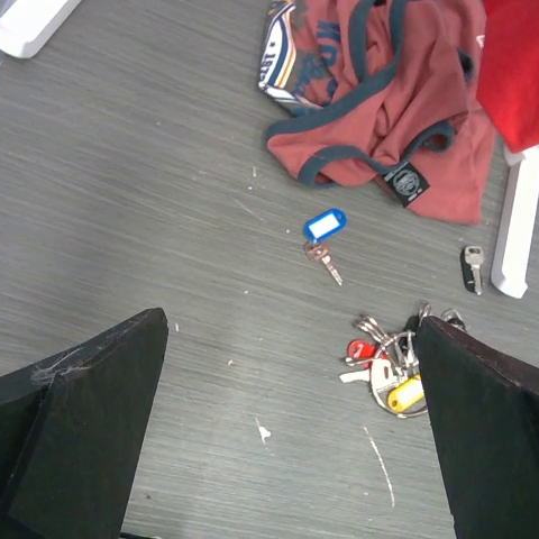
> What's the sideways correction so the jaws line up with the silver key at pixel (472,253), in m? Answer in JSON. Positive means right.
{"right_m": 0.193}
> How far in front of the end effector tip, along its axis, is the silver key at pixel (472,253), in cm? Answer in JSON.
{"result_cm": 23.9}
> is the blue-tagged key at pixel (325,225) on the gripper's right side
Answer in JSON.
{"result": true}
